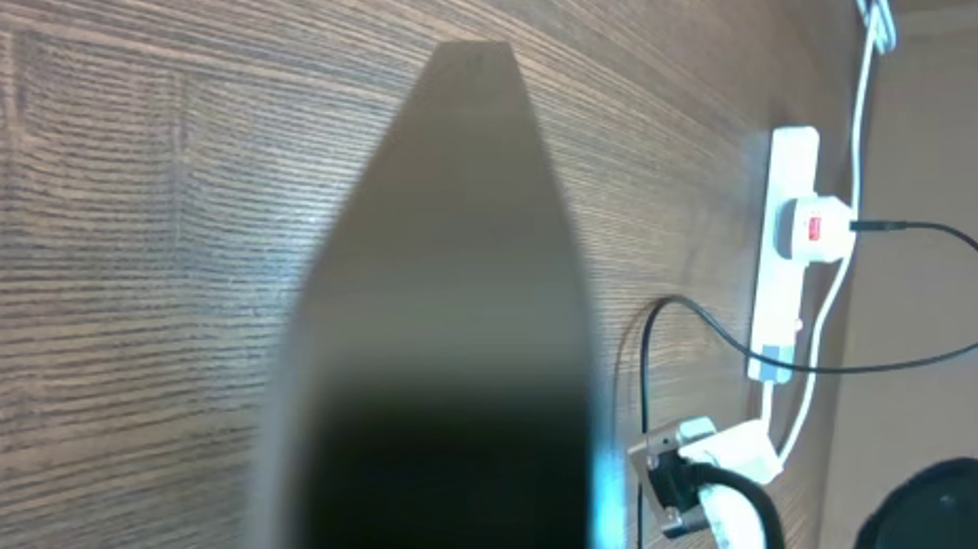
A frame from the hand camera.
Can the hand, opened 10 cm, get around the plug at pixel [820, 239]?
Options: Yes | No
Yes
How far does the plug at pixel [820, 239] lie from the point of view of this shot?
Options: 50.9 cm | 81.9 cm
50.9 cm
